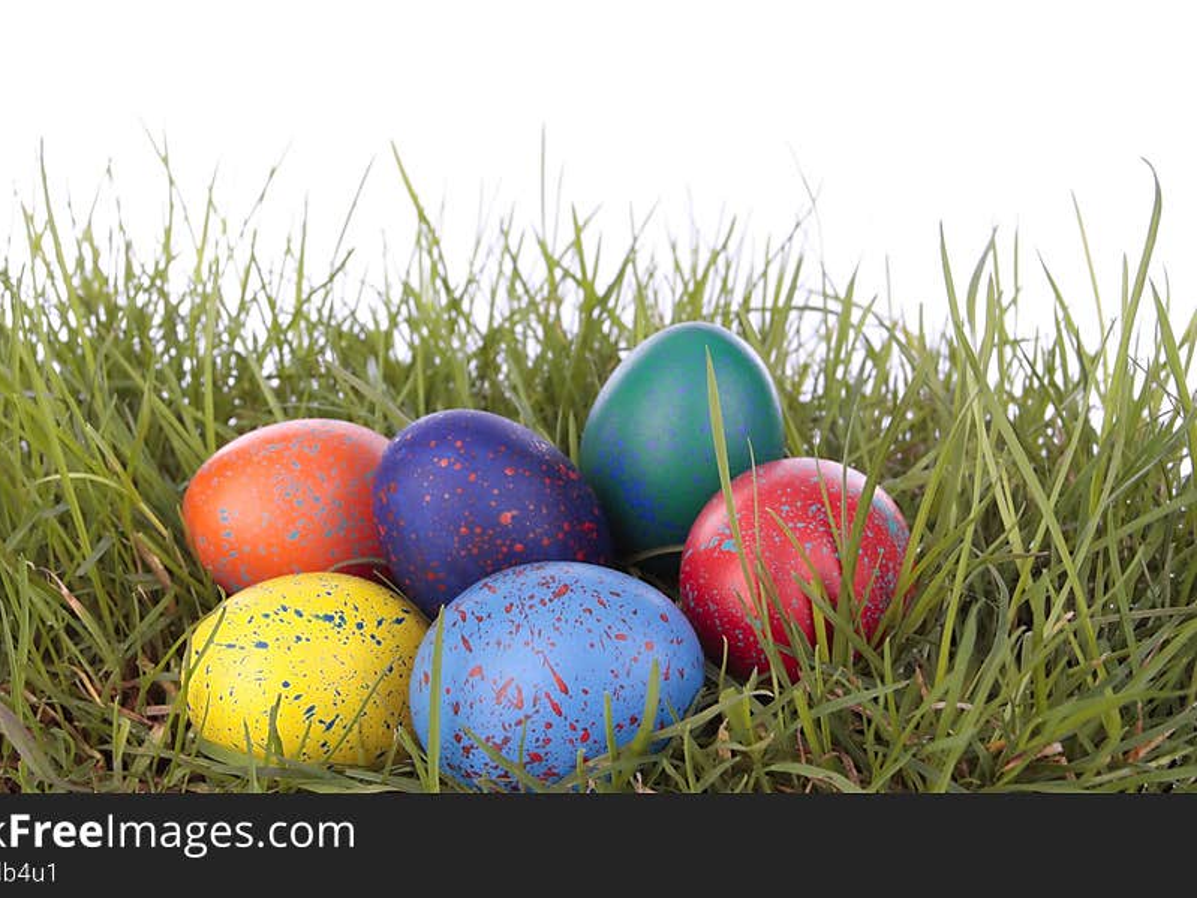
Prompt: From where this photo was taken, how far away is the yellow easter egg at (306, 669) in cm? Leave out the unit.
Response: 45.9

Prompt: If I'm looking through this camera, how far away is the spot at pixel (631, 621) in cm? Leave out the unit.
Response: 44.7

Prompt: Tell me how far it is between the speckled egg shell at (552, 667) and the red easter egg at (788, 556). (in cm) Leave out the unit.
Response: 5.6

